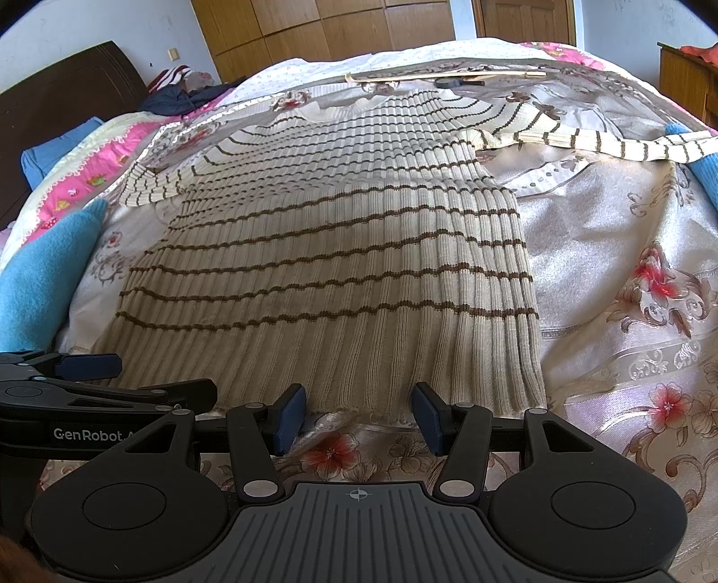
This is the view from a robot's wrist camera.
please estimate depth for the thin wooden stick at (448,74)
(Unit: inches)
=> About 22.3in
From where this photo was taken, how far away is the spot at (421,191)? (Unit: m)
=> About 0.233m
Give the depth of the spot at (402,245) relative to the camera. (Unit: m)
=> About 0.211m
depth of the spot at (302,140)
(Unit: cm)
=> About 40.4cm
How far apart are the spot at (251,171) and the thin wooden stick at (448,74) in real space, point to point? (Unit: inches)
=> About 19.6in
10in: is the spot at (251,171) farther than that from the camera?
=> Yes
